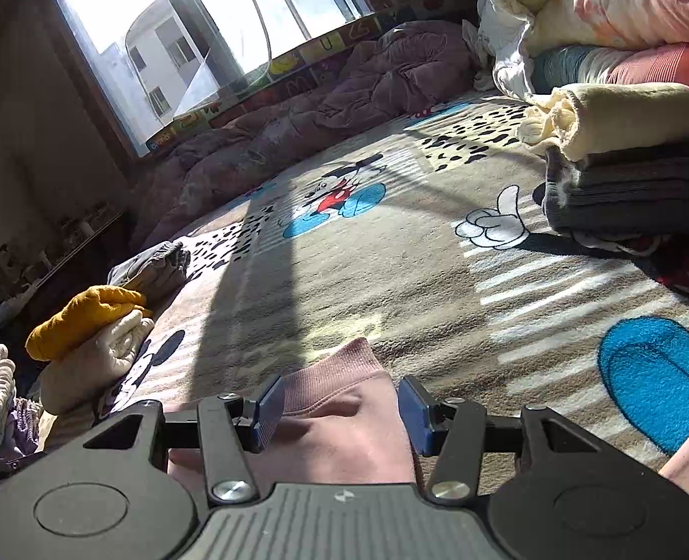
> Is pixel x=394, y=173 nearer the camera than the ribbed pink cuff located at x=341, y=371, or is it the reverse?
The ribbed pink cuff located at x=341, y=371.
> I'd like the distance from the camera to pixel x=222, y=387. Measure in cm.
~32.3 centimetres.
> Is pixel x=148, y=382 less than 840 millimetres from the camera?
Yes.
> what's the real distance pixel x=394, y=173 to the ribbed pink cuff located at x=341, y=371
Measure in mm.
~448 millimetres.
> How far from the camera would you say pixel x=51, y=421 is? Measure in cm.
~45.6 centimetres.
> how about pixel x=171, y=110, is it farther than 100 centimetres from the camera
Yes.
